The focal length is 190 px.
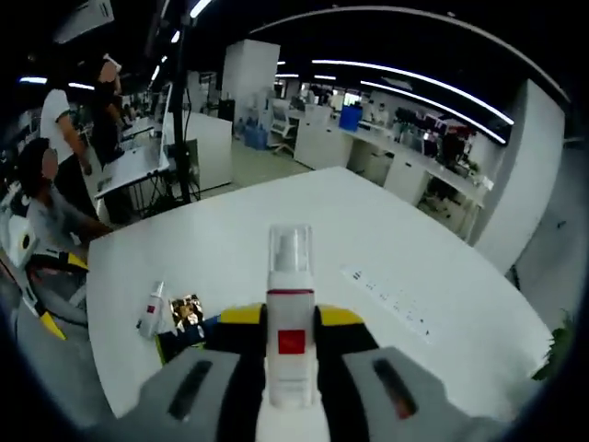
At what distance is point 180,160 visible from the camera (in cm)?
57.8

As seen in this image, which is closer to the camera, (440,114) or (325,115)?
(325,115)

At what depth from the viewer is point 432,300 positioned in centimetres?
36.6

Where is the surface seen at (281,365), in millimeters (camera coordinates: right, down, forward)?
(-7, 82, 86)

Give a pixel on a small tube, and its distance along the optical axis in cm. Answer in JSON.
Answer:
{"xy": [153, 308], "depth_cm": 24.4}

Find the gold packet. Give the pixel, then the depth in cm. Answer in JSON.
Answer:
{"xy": [187, 311], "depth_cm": 28.7}

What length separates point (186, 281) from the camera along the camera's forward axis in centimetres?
34.1

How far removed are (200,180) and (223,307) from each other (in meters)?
1.982

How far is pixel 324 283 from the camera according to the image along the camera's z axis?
0.396 m

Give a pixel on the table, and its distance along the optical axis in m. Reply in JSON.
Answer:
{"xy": [368, 239], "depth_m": 0.537}

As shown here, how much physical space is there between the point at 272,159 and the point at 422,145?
8.305ft

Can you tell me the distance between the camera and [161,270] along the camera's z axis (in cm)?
34.5

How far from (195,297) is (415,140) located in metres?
3.473

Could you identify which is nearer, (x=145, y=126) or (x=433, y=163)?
(x=145, y=126)

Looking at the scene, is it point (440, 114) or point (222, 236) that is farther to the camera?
point (440, 114)

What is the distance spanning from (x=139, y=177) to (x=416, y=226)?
3.142 feet

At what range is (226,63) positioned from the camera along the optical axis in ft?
10.944

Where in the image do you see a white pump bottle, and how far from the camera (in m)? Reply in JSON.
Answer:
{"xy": [292, 313], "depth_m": 0.099}

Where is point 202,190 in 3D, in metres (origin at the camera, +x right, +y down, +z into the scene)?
(-1.045, -0.344, 2.054)

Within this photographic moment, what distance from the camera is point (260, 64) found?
11.186 feet

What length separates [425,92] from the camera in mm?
3372
